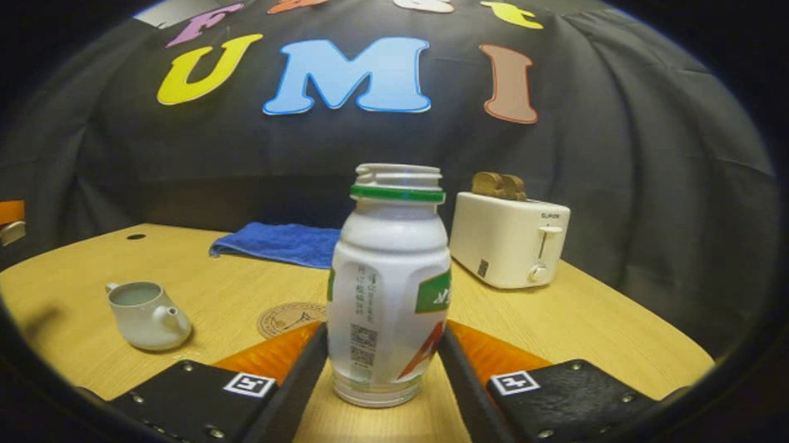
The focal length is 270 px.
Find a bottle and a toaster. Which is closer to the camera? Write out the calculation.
Bottle: at (388, 279), depth ~ 10.3 cm
Toaster: at (529, 233), depth ~ 32.5 cm
Compare the depths: 10.3 < 32.5
Closer: bottle
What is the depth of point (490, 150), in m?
0.502
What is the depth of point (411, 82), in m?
0.456
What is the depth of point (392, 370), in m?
0.121
